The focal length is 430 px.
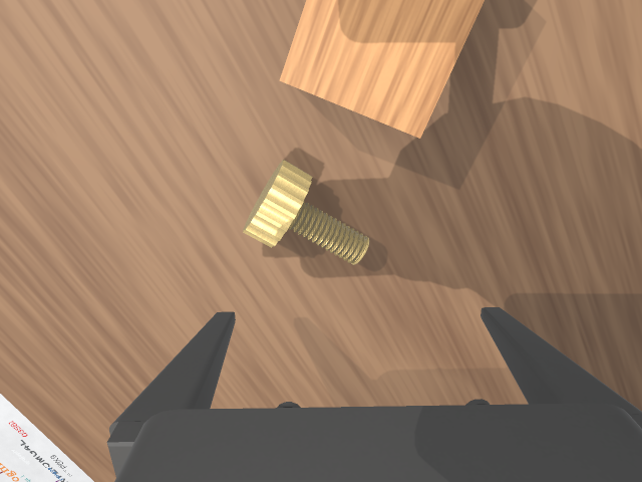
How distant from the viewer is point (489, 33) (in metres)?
0.147

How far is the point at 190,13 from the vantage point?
0.140 metres

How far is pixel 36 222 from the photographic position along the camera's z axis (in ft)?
0.537

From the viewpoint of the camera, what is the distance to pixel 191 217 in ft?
0.544

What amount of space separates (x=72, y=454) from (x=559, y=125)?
0.842 feet

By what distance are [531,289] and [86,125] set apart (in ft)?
0.610

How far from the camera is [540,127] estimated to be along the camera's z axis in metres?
0.160

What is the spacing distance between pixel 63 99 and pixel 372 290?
134 mm

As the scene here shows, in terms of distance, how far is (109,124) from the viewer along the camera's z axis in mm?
152

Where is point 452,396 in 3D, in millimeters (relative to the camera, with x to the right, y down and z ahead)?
(63, 74, 205)

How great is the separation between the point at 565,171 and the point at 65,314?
0.682ft

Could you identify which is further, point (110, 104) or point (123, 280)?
point (123, 280)

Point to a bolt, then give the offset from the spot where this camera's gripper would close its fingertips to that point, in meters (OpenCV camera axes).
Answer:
[306,220], offset (-0.017, -0.030, 0.014)

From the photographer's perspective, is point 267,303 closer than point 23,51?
No

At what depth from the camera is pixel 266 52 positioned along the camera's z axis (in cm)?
14.6

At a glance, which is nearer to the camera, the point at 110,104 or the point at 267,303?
the point at 110,104

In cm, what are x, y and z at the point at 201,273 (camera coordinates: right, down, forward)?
(-4.8, 1.3, 17.5)

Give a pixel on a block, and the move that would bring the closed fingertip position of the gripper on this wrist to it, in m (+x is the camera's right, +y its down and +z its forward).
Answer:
(380, 55), offset (0.003, -0.069, -0.029)

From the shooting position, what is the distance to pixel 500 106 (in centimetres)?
15.6
